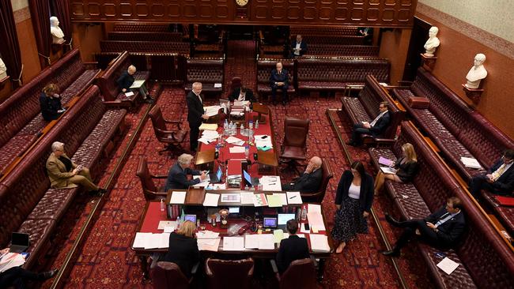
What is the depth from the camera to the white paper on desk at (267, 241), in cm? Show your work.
Opposite edges: (258, 241), (274, 241)
Physical size across the line of sight ~ 22.5 cm
Size in the image = 274 - 258 = 16 px
Focal length ~ 380 px
Distance from the camera = focal length * physical size / size in the image = 380 * 22.5 / 16 = 534.4 cm
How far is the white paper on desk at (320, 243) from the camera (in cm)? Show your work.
Opposite edges: (309, 242), (328, 243)
Physical size across the line of sight ~ 27.0 cm
Size in the image = sqrt((328 - 309)**2 + (243 - 242)**2) = 19 px
Distance from the camera = focal length * physical size / size in the image = 380 * 27.0 / 19 = 540.0 cm
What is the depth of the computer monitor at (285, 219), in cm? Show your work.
Opposite edges: (277, 218), (295, 218)
Physical size across the line of sight ~ 26.1 cm
Size in the image = 295 - 277 = 18 px
Distance from the camera = focal length * physical size / size in the image = 380 * 26.1 / 18 = 551.0 cm
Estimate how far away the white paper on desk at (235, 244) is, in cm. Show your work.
Opposite edges: (222, 243), (244, 243)
Physical size across the line of sight ~ 30.0 cm
Size in the image = 244 - 222 = 22 px
Distance from the camera = focal length * physical size / size in the image = 380 * 30.0 / 22 = 518.2 cm
